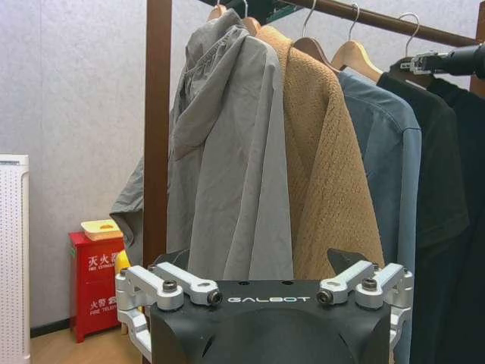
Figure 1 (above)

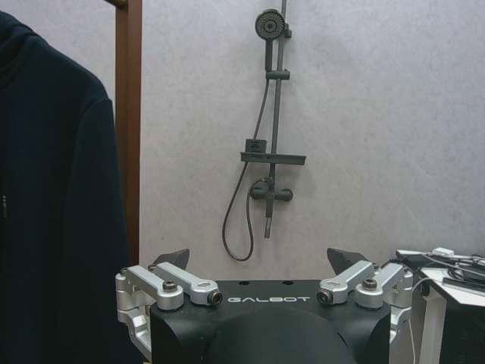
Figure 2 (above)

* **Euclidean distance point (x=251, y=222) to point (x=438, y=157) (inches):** 34.8
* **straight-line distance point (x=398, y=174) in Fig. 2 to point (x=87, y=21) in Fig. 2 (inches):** 65.8
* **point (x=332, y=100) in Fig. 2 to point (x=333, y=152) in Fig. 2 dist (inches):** 9.2
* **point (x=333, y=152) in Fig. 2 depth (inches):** 53.8
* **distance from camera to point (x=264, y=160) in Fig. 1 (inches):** 12.8
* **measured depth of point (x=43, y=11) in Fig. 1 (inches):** 62.2
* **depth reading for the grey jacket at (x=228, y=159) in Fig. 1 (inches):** 16.3
